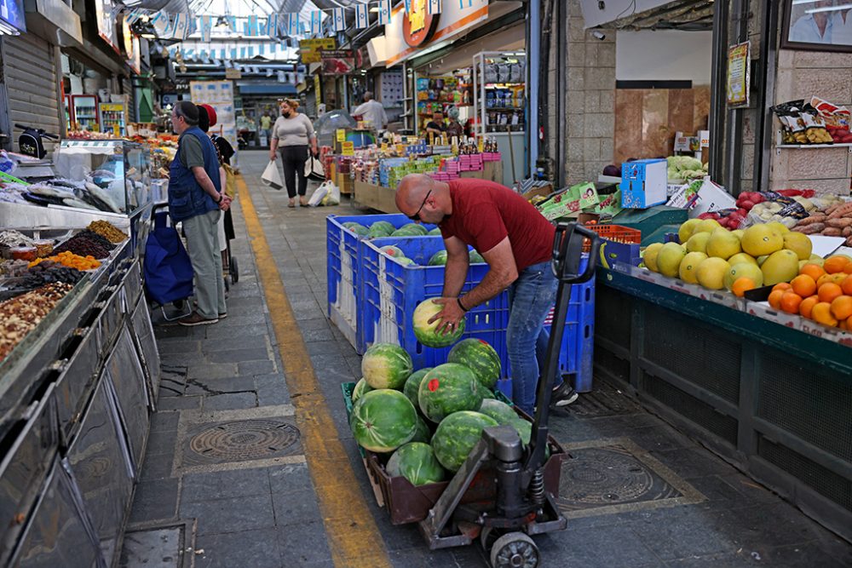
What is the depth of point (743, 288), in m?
3.947
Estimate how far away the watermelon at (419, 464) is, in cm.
336.5
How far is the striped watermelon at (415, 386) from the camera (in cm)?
388.3
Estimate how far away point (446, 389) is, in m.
3.566
